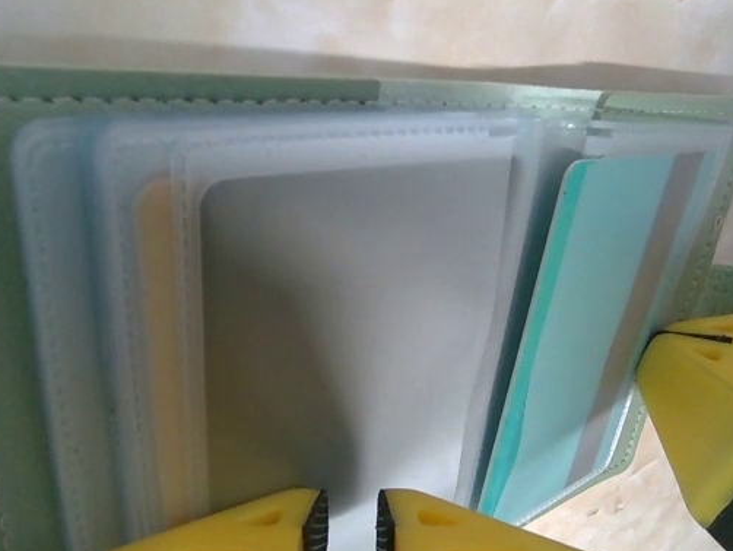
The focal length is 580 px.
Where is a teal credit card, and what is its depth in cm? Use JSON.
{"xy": [627, 212], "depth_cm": 11.4}
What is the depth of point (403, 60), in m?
0.08
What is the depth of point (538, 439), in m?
0.13
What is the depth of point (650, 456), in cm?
18.3
